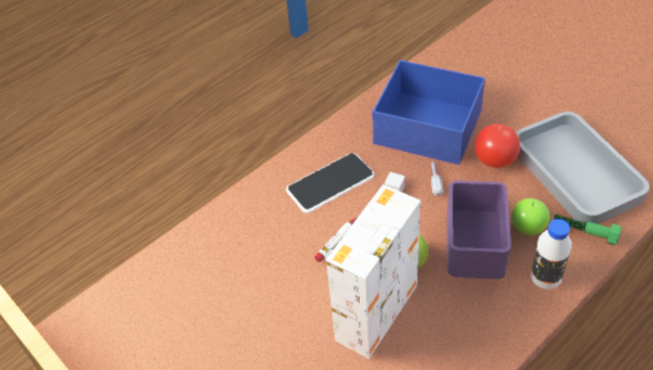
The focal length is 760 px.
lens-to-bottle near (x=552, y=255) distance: 115 cm
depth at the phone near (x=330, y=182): 139 cm
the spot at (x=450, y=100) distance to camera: 151 cm
